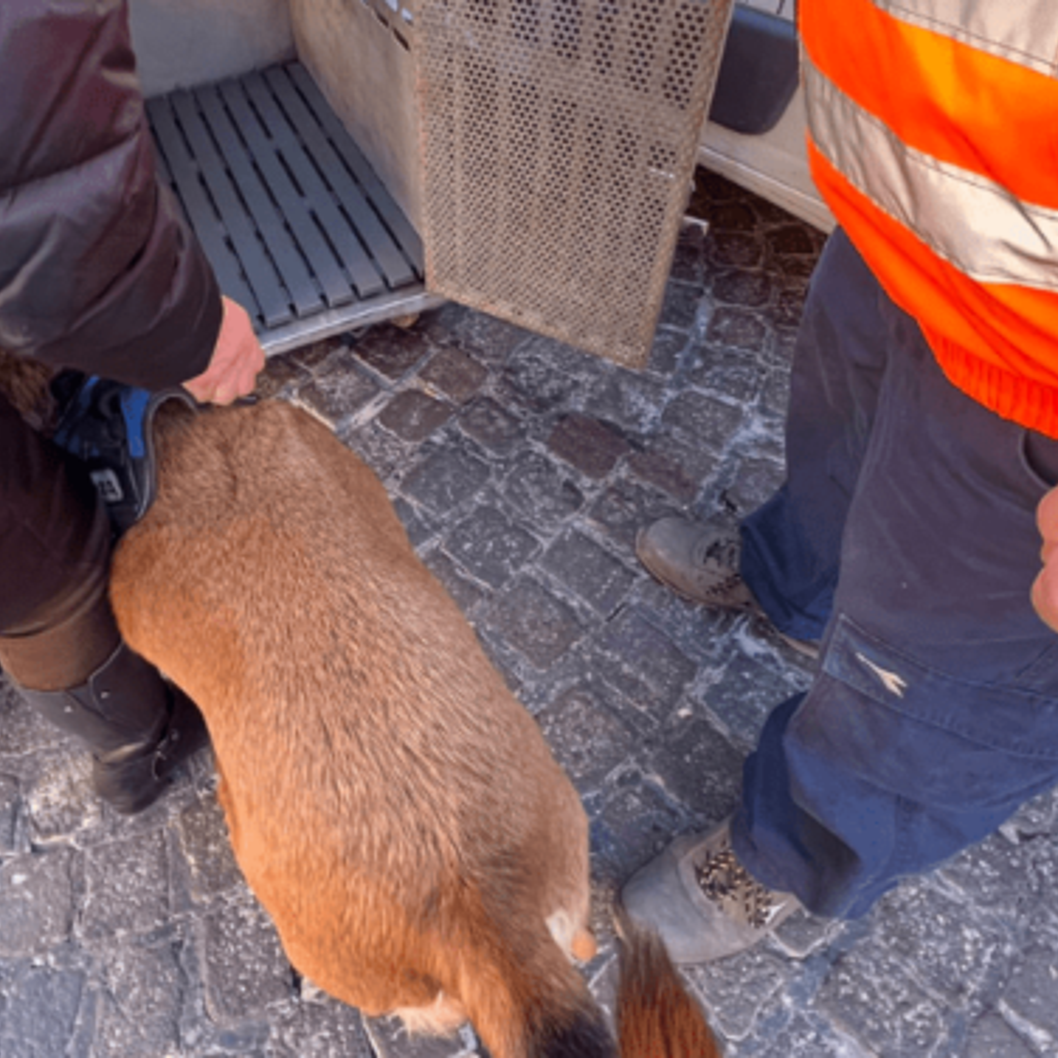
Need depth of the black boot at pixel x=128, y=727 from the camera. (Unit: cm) The depth is 130.1 cm.
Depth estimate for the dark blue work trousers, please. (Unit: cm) 88.4 cm or so.
